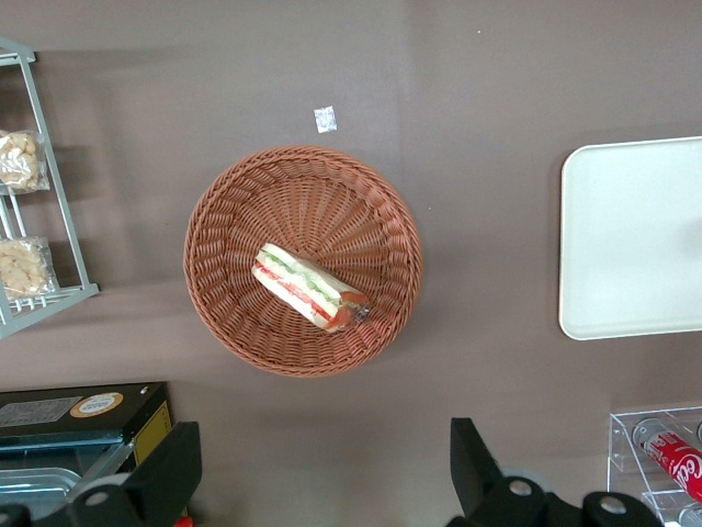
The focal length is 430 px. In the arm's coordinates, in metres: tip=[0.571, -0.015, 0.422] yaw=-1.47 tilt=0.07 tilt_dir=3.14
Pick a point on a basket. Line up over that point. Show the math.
Basket: pixel (310, 200)
Spot straight below the gripper: (345, 238)
Offset right in the picture ≈ -0.044 m
Offset up in the picture ≈ 0.050 m
Picture right, in the arm's axes = (cos(yaw), sin(yaw)) = (cos(-1.47), sin(-1.47)) = (0.101, -0.995)
Picture up, in the arm's axes = (-sin(yaw), cos(yaw)) = (0.995, 0.101)
Move = offset right · picture right + offset up · picture up = -0.044 · (0.101, -0.995) + 0.050 · (0.995, 0.101) = (0.045, 0.049) m
New position = tip + move = (0.571, -0.015) + (0.045, 0.049) = (0.616, 0.034) m
Distance to move = √(0.045² + 0.049²) = 0.067 m
Already lined up (within 0.02 m)? 0.067 ≥ 0.02, so no
